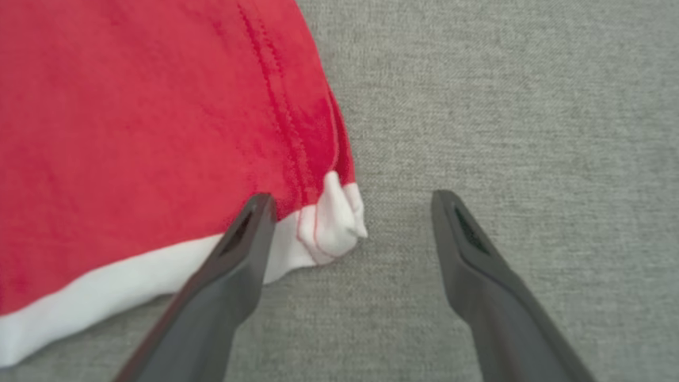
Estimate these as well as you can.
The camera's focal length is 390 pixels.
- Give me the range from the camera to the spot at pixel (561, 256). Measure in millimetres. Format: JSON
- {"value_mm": 109}
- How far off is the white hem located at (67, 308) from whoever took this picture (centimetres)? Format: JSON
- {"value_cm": 9}
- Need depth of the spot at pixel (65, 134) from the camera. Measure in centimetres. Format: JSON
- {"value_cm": 11}
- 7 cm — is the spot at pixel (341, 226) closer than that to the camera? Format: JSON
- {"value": false}
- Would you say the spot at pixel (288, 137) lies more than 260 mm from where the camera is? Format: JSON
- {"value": false}
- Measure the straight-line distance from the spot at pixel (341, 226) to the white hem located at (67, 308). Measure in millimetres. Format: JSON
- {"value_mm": 68}
